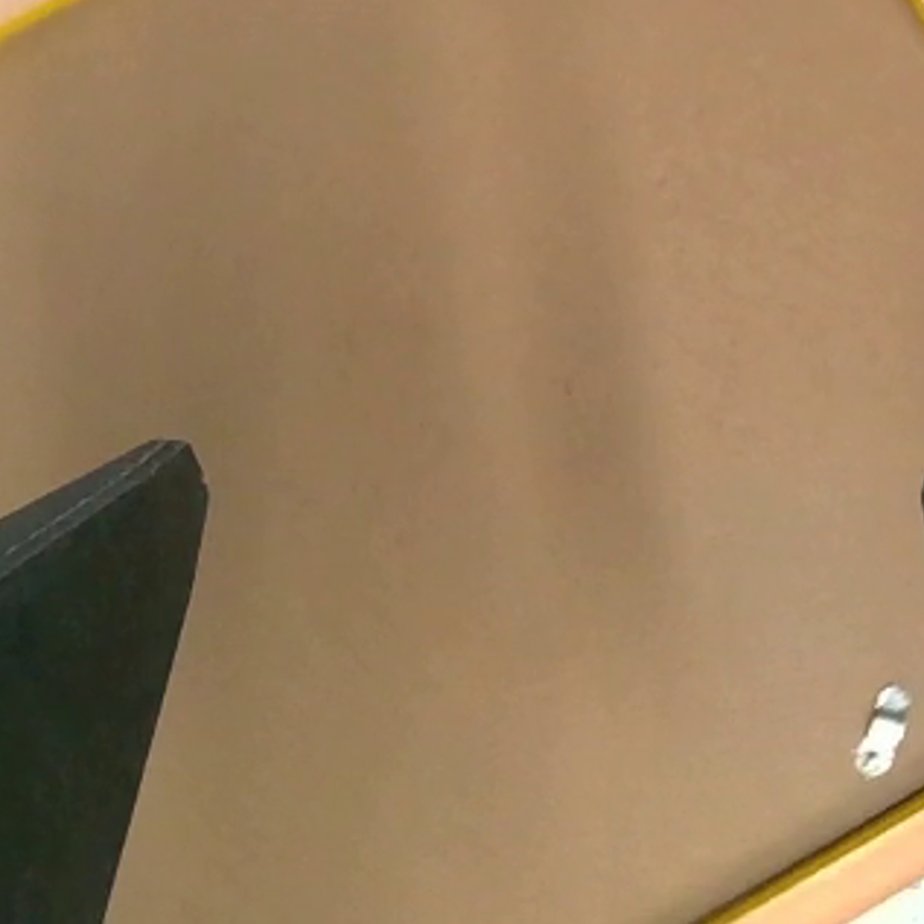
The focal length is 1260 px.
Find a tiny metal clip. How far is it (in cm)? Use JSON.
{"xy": [887, 727], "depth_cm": 34.0}
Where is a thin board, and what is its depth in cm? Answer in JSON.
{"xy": [450, 179], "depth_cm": 35.7}
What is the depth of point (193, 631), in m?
0.343
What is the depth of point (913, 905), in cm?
33.5
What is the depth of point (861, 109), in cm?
35.9
